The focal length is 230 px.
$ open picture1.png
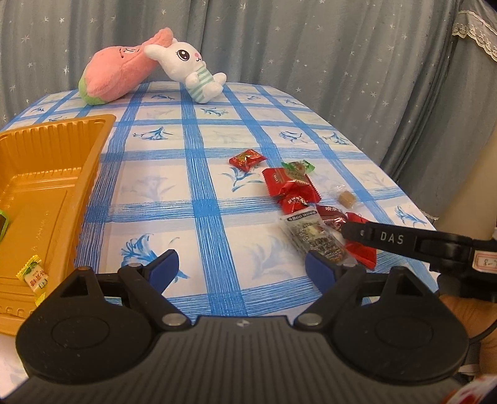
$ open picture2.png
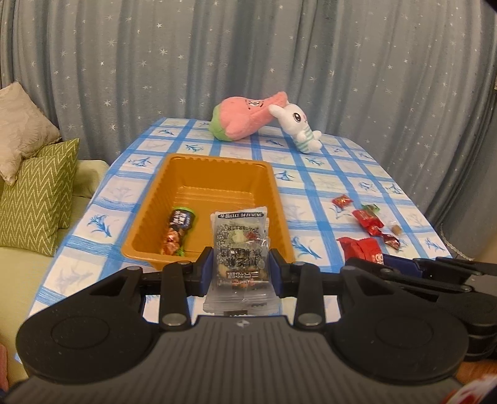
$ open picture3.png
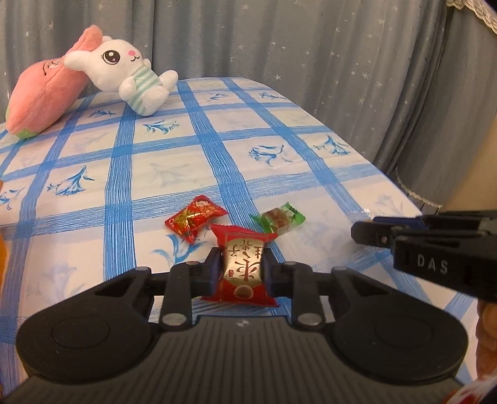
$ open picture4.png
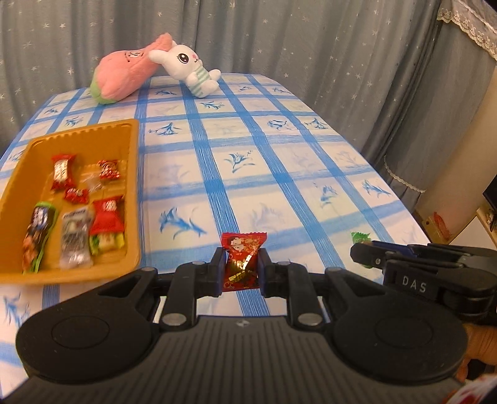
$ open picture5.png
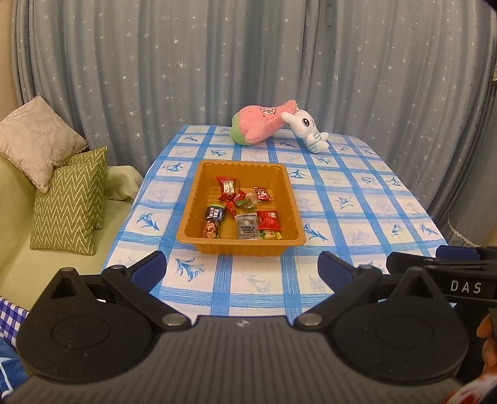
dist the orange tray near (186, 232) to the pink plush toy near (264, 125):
49 cm
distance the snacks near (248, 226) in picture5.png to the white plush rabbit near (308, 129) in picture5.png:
44 cm
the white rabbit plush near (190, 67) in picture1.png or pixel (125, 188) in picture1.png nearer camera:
pixel (125, 188) in picture1.png
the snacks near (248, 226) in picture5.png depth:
45 cm
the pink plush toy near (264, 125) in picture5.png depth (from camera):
74 cm
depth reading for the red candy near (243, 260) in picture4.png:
14 cm
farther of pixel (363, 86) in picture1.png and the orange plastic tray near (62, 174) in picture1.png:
pixel (363, 86) in picture1.png
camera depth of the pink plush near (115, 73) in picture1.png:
37 cm
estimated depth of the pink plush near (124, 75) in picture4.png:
44 cm
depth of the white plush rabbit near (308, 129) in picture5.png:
72 cm
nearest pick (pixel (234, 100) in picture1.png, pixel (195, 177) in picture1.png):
pixel (195, 177) in picture1.png
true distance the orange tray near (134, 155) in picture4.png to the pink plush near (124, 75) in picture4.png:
32 cm
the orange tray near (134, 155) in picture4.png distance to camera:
28 cm
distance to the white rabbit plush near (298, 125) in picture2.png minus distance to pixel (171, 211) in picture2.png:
22 cm
